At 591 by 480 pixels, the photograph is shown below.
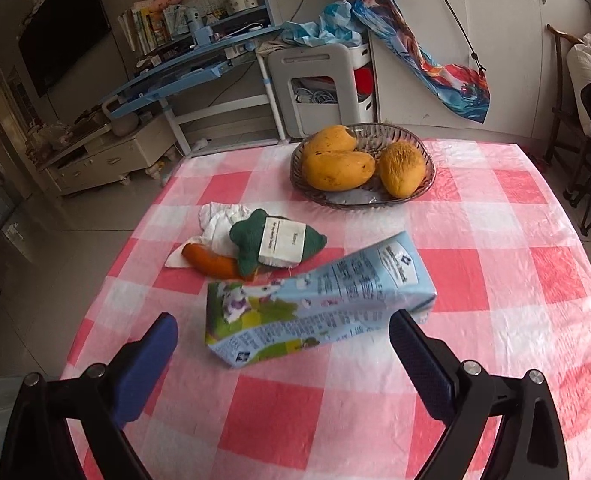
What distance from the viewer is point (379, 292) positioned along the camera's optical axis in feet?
0.37

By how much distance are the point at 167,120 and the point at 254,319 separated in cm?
149.3

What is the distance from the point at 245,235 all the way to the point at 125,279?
146mm

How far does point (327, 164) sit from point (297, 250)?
8.4 cm

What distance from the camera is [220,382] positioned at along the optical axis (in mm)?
148

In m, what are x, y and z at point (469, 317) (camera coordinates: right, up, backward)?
(0.115, -0.050, -0.141)

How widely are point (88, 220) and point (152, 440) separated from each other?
5.442 ft

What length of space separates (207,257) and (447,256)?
18.7 centimetres

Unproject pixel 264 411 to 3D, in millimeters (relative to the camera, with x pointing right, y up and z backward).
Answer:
(-17, -102, -132)

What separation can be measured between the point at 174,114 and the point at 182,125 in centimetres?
9.4

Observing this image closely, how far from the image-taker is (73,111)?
136.4cm

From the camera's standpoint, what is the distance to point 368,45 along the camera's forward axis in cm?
75.8

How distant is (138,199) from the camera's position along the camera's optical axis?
1228 mm

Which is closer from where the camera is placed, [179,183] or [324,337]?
[324,337]

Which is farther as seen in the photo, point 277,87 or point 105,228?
point 105,228

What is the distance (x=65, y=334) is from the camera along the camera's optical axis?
71.0 centimetres

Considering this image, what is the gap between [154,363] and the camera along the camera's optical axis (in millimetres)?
82

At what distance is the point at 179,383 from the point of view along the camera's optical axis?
0.492 feet

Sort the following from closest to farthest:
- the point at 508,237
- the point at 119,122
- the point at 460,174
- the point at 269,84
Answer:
the point at 508,237 → the point at 460,174 → the point at 269,84 → the point at 119,122

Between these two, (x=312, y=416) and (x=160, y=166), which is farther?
(x=160, y=166)

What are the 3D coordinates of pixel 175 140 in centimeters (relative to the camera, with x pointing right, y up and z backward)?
(-69.4, 58.4, -134.5)

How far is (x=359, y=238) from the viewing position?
0.675 feet

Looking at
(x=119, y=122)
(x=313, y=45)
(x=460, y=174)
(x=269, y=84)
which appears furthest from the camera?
(x=119, y=122)
